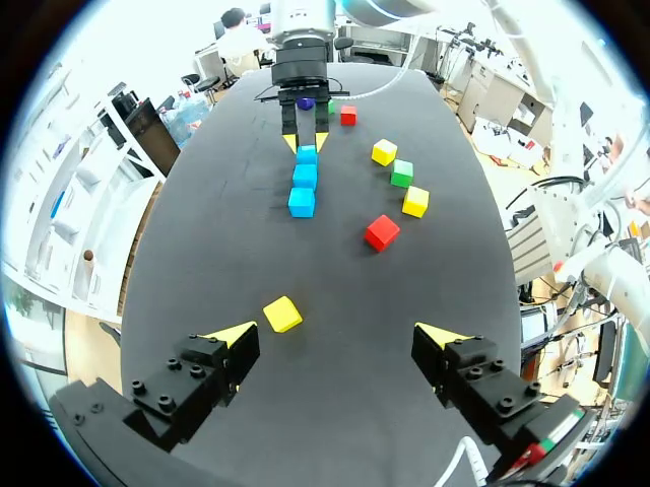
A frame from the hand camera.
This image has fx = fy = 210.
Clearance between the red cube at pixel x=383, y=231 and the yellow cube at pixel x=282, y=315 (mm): 122
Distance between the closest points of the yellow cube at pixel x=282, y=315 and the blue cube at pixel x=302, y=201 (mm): 116
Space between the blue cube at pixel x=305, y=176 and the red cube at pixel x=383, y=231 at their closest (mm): 101
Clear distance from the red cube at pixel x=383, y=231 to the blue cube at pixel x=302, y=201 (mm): 75
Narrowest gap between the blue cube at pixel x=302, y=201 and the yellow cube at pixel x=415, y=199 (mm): 123
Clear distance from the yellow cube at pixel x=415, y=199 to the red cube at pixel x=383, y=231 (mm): 39
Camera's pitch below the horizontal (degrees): 66
